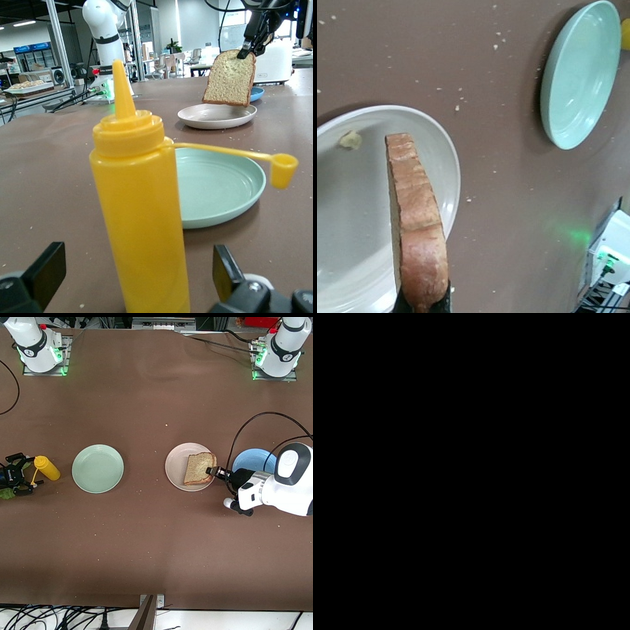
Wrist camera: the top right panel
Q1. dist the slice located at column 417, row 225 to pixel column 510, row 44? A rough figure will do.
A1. 30 centimetres

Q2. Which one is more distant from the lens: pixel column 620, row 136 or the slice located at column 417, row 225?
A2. pixel column 620, row 136

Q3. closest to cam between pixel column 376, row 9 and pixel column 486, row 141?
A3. pixel column 376, row 9

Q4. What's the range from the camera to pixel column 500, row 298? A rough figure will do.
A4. 59 centimetres

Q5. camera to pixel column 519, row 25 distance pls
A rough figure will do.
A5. 40 centimetres

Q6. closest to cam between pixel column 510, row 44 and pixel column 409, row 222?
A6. pixel column 409, row 222

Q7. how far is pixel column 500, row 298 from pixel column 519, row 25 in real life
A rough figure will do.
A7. 42 centimetres

